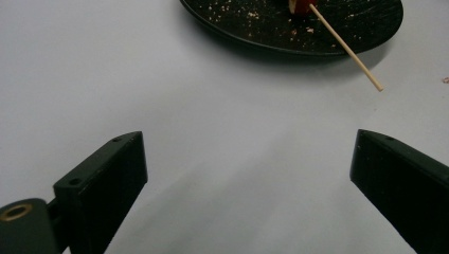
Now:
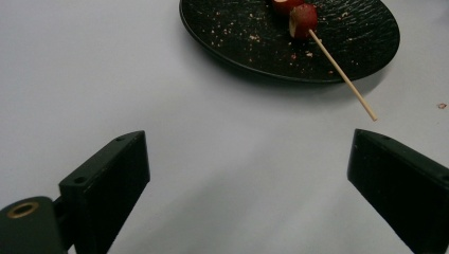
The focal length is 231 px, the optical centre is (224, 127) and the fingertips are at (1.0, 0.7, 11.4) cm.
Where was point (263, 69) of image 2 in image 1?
[263, 43]
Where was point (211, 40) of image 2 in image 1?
[208, 16]
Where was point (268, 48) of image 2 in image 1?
[267, 24]
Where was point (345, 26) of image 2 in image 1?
[346, 3]
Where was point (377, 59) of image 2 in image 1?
[380, 33]
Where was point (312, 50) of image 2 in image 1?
[313, 26]
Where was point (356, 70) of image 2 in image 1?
[359, 44]
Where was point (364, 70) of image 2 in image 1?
[368, 43]
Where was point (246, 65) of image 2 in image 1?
[245, 38]
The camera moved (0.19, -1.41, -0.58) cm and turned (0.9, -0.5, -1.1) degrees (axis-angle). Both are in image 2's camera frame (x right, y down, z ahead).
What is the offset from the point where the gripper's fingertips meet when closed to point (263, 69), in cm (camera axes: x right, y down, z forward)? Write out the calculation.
In image 1: (263, 43)
Lens distortion: small
Corrected for the turn = (263, 43) rotated by (-0.9, 0.5, 1.1) degrees = (266, 48)
Parallax in y = 48 - 69 = -21 px
Pixels from centre = 48 - 127 = -79 px
Depth = (focal length * move down - pixels from centre * move ahead) / parallax = (231 * (-1.41) - (-79) * (-0.58)) / (-21) = (-325.71 - 45.82) / (-21) = -371.53 / (-21) = 17.7 cm
Right of the camera = (x - centre x) * depth / focal length = (263 - 224) * 17.7 / 231 = 3.0 cm
Down from the camera = (y - centre y) * depth / focal length = (69 - 127) * 17.7 / 231 = -4.4 cm
Offset = (right, down, depth) - fingertips = (3.0, -4.4, 17.7) - (1.0, 0.7, 11.4) = (2.0, -5.1, 6.3) cm
Is that point where the fingertips would close? no
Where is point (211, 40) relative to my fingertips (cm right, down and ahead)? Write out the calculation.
In image 1: (208, 16)
Lens distortion: small
Corrected for the turn = (208, 16) rotated by (-0.9, 0.5, 1.1) degrees = (212, 20)
Parallax in y = 20 - 40 = -20 px
Pixels from centre = 20 - 127 = -107 px
Depth = (focal length * move down - pixels from centre * move ahead) / parallax = (231 * (-1.41) - (-107) * (-0.58)) / (-20) = (-325.71 - 62.06) / (-20) = -387.77 / (-20) = 19.4 cm
Right of the camera = (x - centre x) * depth / focal length = (211 - 224) * 19.4 / 231 = -1.1 cm
Down from the camera = (y - centre y) * depth / focal length = (40 - 127) * 19.4 / 231 = -7.3 cm
Offset = (right, down, depth) - fingertips = (-1.1, -7.3, 19.4) - (1.0, 0.7, 11.4) = (-2.1, -8.0, 8.0) cm
Is that point where the fingertips would close? no
